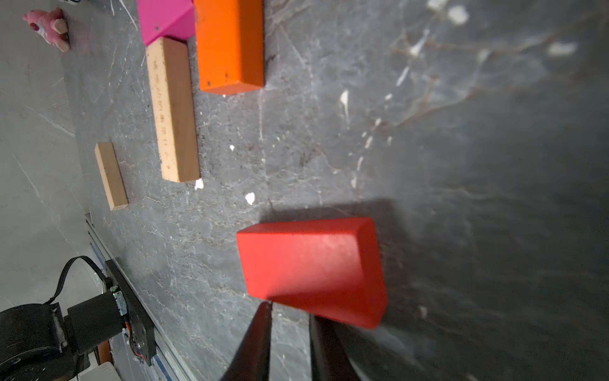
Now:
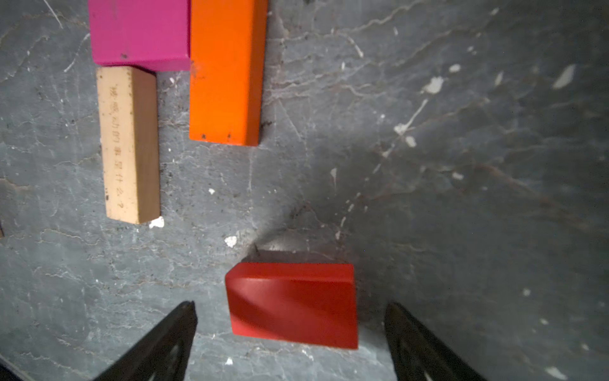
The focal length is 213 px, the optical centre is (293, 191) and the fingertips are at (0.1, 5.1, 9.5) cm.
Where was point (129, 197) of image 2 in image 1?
[172, 158]
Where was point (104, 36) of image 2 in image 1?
[145, 17]
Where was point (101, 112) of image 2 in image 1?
[151, 86]
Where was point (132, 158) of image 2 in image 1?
[170, 122]
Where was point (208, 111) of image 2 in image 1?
[209, 54]
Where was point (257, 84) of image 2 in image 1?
[254, 12]
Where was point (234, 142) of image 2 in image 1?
[232, 81]
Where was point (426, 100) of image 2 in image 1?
out of view
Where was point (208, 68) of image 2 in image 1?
[205, 7]
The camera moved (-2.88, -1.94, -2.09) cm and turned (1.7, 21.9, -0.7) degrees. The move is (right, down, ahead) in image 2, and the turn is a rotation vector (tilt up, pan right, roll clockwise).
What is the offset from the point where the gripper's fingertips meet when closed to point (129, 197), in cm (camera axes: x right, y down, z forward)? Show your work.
In image 1: (172, 158)
Lens distortion: small
Without the rotation = (172, 158) rotated by (-1.7, -21.9, 0.7) degrees = (27, 150)
Disparity in x = 27 - 129 = -102 px
Pixels from centre = 27 - 293 = -266 px
Depth = (focal length * move right - pixels from centre * move ahead) / disparity = (213 * (-2.88) - (-266) * (-2.09)) / (-102) = (-613.44 - 555.94) / (-102) = -1169.38 / (-102) = 11.5 cm
Right of the camera = (x - centre x) * depth / focal length = (129 - 293) * 11.5 / 213 = -8.9 cm
Down from the camera = (y - centre y) * depth / focal length = (197 - 191) * 11.5 / 213 = 0.3 cm
From the fingertips = (right, down, depth) - fingertips = (-8.9, 0.3, 11.5) - (0.1, 5.1, 9.5) = (-9.0, -4.8, 2.0) cm
Between the fingers? no
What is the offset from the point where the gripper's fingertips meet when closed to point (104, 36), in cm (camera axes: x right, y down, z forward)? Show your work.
In image 1: (145, 17)
Lens distortion: small
Without the rotation = (145, 17) rotated by (-1.7, -21.9, 0.7) degrees = (-18, -55)
Disparity in x = -18 - 104 = -122 px
Pixels from centre = -18 - 293 = -311 px
Depth = (focal length * move right - pixels from centre * move ahead) / disparity = (213 * (-2.88) - (-311) * (-2.09)) / (-122) = (-613.44 - 649.99) / (-122) = -1263.43 / (-122) = 10.4 cm
Right of the camera: about -9.3 cm
Down from the camera: about -7.1 cm
From the fingertips = (right, down, depth) - fingertips = (-9.3, -7.1, 10.4) - (0.1, 5.1, 9.5) = (-9.4, -12.2, 0.9) cm
Between the fingers? no
